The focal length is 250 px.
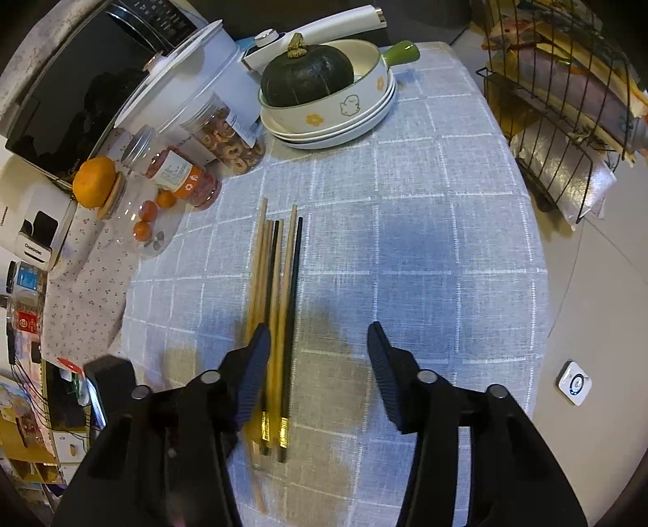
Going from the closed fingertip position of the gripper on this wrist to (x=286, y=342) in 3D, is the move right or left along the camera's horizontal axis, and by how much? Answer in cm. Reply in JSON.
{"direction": "left", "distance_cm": 3.2}

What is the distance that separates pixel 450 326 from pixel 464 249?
2.57 inches

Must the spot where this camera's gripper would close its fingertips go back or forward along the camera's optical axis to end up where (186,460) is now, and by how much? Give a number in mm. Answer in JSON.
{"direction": "back", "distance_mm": 87}

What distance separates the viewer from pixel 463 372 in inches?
6.28

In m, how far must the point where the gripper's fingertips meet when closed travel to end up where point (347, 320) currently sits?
0.084

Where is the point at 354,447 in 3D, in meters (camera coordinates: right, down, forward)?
(0.030, 0.154, 0.173)

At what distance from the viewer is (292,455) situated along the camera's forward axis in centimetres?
19.0

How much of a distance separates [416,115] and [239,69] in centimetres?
24.8

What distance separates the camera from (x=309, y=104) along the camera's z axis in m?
0.198

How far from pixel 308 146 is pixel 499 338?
264 mm

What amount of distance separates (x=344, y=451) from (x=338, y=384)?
0.065m

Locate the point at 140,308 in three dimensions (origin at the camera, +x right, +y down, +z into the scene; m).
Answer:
(-0.312, 0.070, 0.348)

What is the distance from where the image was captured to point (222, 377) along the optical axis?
0.077 metres

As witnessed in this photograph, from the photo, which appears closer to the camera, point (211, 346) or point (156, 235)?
point (211, 346)

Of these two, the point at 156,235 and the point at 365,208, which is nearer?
the point at 365,208

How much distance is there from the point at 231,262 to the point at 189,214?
14.5 cm

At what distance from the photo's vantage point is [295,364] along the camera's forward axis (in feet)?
0.710

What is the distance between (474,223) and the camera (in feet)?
0.606

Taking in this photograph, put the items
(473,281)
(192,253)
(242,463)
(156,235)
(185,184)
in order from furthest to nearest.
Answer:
1. (156,235)
2. (192,253)
3. (185,184)
4. (242,463)
5. (473,281)

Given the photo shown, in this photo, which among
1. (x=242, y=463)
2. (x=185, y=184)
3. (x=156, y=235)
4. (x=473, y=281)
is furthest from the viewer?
(x=156, y=235)

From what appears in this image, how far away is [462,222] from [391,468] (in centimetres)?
22.1

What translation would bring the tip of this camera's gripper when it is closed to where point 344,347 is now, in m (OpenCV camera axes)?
(0.019, 0.030, 0.075)

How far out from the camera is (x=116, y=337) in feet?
1.846

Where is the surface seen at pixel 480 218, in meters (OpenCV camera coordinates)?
(0.141, -0.044, 0.183)

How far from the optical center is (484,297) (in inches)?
6.61

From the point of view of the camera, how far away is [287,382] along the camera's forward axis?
0.703 feet

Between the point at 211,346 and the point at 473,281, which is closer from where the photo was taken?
the point at 473,281
